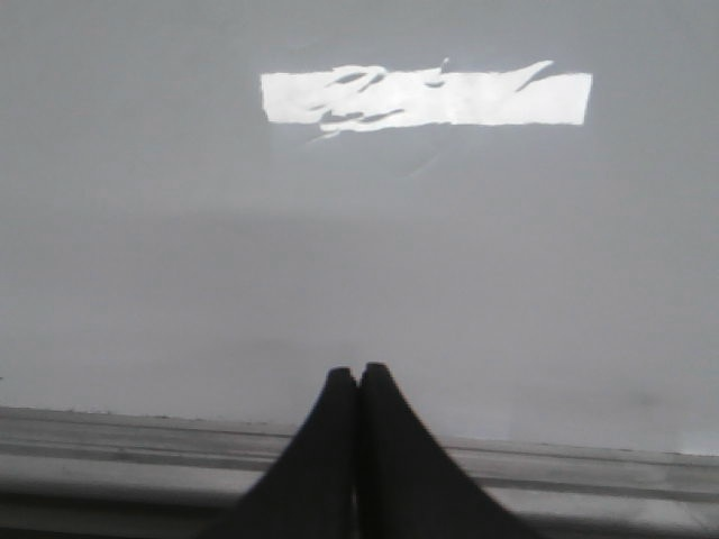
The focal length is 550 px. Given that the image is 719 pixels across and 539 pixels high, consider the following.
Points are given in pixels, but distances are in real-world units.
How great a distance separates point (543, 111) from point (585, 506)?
0.376ft

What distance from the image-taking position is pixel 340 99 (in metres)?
0.172

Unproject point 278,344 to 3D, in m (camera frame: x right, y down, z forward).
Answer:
(-0.026, 0.026, 0.168)

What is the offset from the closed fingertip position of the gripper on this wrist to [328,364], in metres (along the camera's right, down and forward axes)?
(-0.011, 0.001, 0.050)

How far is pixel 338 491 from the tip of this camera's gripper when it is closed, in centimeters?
4.7

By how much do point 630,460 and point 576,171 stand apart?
87 mm

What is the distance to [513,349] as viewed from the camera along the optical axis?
17.2cm

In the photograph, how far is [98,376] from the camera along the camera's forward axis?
0.163m

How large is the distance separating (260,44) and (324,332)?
0.091m

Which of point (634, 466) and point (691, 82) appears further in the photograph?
point (691, 82)

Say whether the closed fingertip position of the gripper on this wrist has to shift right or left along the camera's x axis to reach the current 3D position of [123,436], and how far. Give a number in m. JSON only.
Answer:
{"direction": "left", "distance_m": 0.068}

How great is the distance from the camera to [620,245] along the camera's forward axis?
0.175 meters

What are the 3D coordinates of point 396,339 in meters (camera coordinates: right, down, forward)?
(0.010, 0.025, 0.170)

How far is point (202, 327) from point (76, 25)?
0.328ft

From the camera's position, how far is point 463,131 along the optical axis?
17.3 cm

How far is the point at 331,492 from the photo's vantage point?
0.231ft

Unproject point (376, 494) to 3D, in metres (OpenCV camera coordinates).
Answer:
(0.002, 0.032, 0.075)

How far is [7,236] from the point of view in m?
0.172

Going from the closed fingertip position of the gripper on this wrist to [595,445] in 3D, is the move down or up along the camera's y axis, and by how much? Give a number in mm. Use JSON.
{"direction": "down", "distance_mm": 24}

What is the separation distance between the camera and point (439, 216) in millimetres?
174

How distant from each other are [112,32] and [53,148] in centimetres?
4.0

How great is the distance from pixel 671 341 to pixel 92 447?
6.98 inches

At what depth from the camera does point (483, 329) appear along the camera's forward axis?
17.1cm
